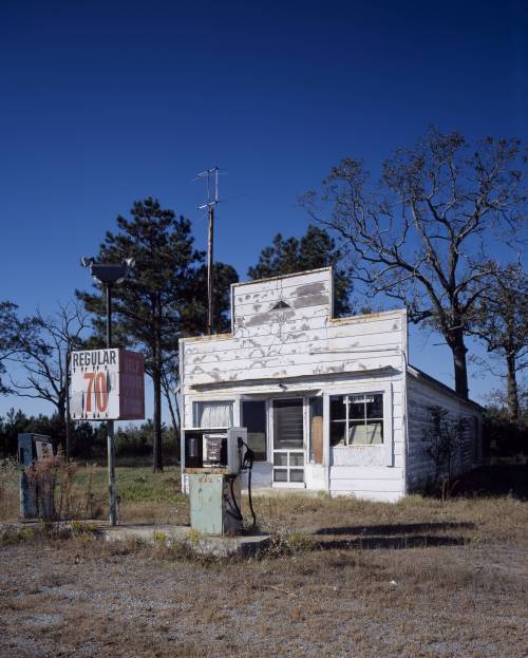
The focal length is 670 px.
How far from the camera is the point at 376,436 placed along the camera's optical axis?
1368 cm

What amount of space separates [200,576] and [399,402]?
720cm

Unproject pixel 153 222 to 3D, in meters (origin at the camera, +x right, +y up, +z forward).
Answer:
(-5.17, 5.00, 31.55)

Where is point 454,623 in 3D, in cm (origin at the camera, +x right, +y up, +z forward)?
(150, -232, 530)

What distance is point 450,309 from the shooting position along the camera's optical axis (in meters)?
29.7

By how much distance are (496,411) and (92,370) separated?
87.7 ft

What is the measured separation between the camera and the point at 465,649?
473cm

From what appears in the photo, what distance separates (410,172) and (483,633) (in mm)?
26840

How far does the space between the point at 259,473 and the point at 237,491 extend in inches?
234

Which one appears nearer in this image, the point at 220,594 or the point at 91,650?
the point at 91,650

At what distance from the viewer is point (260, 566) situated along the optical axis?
24.6ft

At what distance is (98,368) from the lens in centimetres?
1012

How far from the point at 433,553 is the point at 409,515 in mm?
3558

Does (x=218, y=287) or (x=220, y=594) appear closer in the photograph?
(x=220, y=594)

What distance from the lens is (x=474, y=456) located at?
25500 millimetres

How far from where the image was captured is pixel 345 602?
5977 millimetres

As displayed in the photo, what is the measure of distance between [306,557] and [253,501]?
579cm

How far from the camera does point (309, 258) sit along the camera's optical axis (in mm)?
34688

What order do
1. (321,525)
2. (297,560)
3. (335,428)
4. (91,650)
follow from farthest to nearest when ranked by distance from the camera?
(335,428) > (321,525) > (297,560) > (91,650)

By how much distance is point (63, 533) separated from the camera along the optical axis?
374 inches

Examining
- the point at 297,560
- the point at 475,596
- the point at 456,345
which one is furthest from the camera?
the point at 456,345

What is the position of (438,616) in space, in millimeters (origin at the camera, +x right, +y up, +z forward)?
(1433, -2356, 5523)

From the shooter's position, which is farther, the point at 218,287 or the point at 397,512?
the point at 218,287
